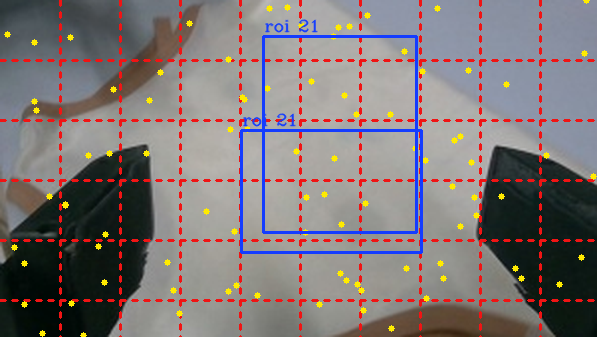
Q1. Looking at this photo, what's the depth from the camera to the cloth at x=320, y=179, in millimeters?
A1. 215 millimetres.

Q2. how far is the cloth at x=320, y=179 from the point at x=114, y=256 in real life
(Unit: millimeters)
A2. 146 millimetres.

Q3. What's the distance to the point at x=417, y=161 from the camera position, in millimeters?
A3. 218 millimetres.

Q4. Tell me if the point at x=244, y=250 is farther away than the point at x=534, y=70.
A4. No.

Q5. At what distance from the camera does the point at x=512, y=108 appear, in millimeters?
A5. 237 millimetres.

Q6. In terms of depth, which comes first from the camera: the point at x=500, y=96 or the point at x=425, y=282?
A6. The point at x=425, y=282.

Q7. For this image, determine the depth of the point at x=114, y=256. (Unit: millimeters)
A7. 75 millimetres.

